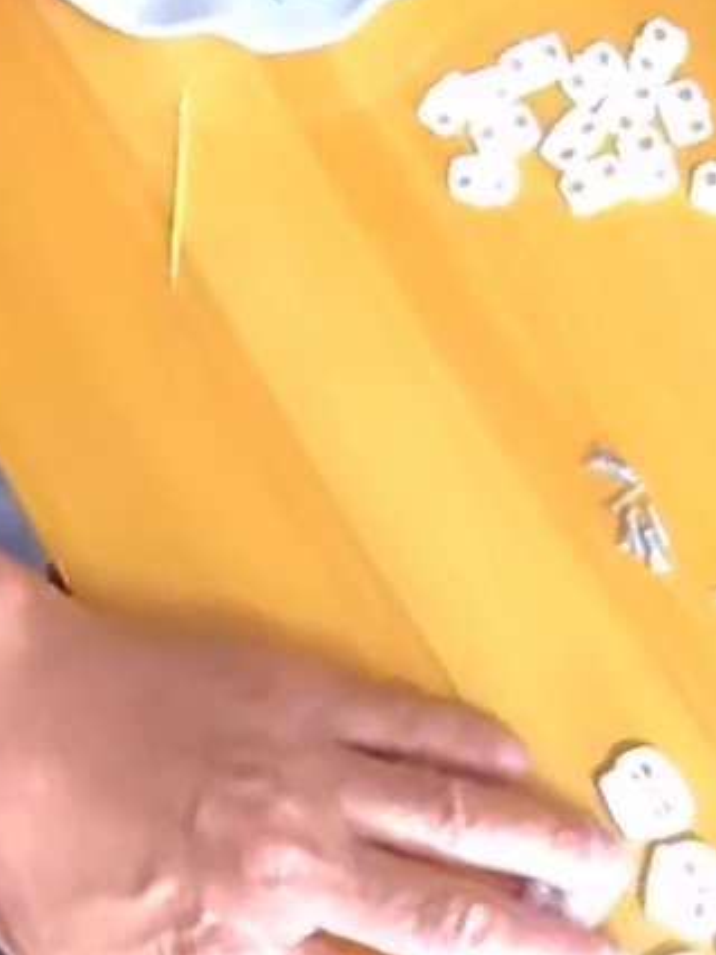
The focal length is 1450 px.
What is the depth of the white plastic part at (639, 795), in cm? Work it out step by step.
Edges: (619, 750), (669, 840)
Physical size ≈ 2.6 cm
Size in the image = √((669 - 619)² + (840 - 750)²) = 103 px
Distance = focal length · physical size / size in the image = 1450 · 2.6 / 103 = 36.6 cm
